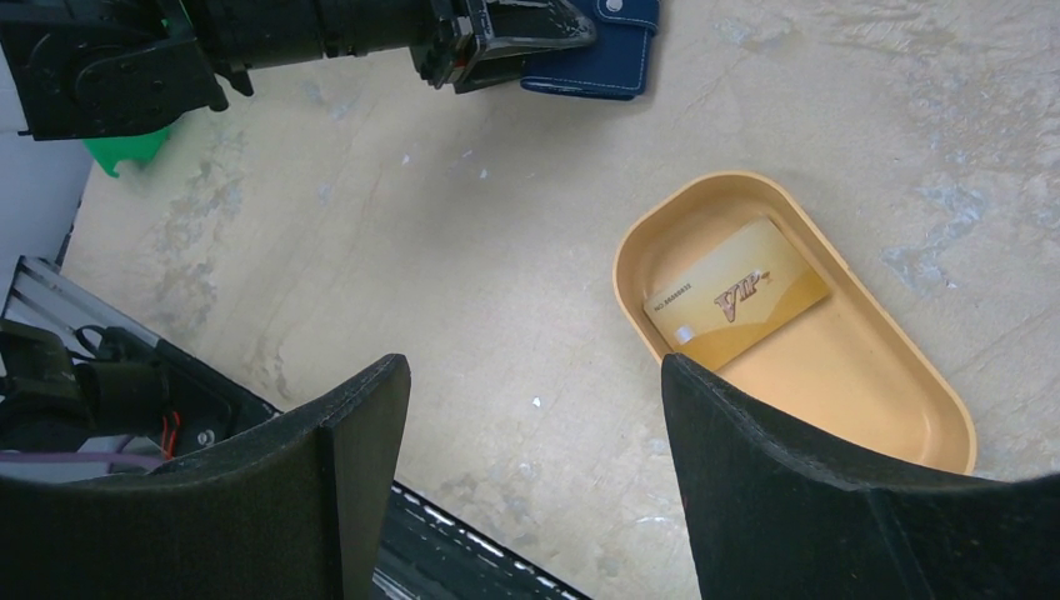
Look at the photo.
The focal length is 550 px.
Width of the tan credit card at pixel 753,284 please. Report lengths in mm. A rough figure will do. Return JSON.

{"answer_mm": 54}

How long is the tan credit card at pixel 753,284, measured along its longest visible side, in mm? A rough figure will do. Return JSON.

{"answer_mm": 86}

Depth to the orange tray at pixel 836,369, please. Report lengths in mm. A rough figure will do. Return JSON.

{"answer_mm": 285}

